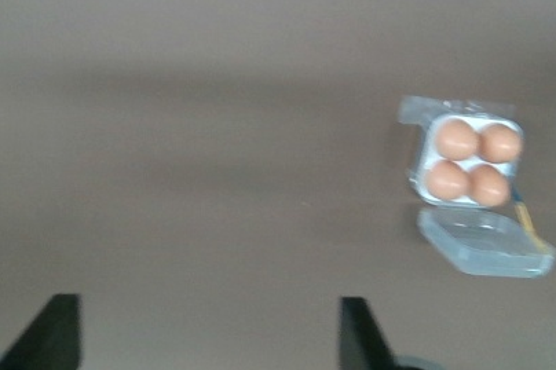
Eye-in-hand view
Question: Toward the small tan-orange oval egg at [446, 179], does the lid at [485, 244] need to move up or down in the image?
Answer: up

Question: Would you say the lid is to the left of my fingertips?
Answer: No.

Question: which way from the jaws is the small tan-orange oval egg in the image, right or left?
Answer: right

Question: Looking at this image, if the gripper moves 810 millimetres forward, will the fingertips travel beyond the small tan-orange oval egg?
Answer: Yes.

